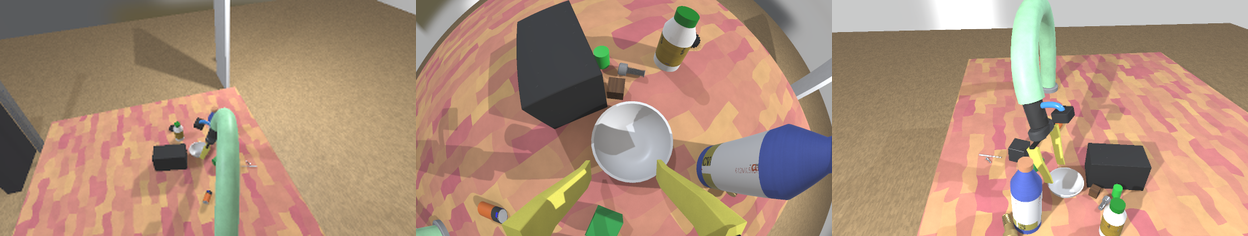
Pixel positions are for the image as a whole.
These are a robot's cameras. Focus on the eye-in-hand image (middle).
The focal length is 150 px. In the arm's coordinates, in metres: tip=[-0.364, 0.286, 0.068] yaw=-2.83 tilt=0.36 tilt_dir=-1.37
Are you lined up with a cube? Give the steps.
Cube: at (616, 88)
Going straight down, the gripper lands at: (623, 169)
Gap right in the picture ≈ -0.008 m
Gap up in the picture ≈ 0.102 m
Picture right, in the arm's axes = (cos(yaw), sin(yaw)) = (cos(-2.83), sin(-2.83)) = (-0.952, -0.307)
Picture up, in the arm's axes = (-sin(yaw), cos(yaw)) = (0.307, -0.952)
Move = gap right × picture right + gap up × picture up = -0.008 × (-0.952, -0.307) + 0.102 × (0.307, -0.952) = (0.039, -0.095) m
Goal = tip + move = (-0.364, 0.286) + (0.039, -0.095) = (-0.325, 0.191) m
Distance to move = √(0.039² + (-0.095)²) = 0.103 m
Lined up (within 0.02 m)? 0.103 ≥ 0.02, so no
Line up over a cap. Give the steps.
Cap: at (602, 56)
Going straight down, the gripper lands at: (623, 169)
Gap right in the picture ≈ -0.028 m
Gap up in the picture ≈ 0.148 m
Picture right, in the arm's axes = (cos(yaw), sin(yaw)) = (cos(-2.83), sin(-2.83)) = (-0.952, -0.307)
Picture up, in the arm's axes = (-sin(yaw), cos(yaw)) = (0.307, -0.952)
Move = gap right × picture right + gap up × picture up = -0.028 × (-0.952, -0.307) + 0.148 × (0.307, -0.952) = (0.072, -0.132) m
Goal = tip + move = (-0.364, 0.286) + (0.072, -0.132) = (-0.292, 0.154) m
Distance to move = √(0.072² + (-0.132)²) = 0.150 m
Lined up to begin with (within 0.02 m)? 0.150 ≥ 0.02, so no
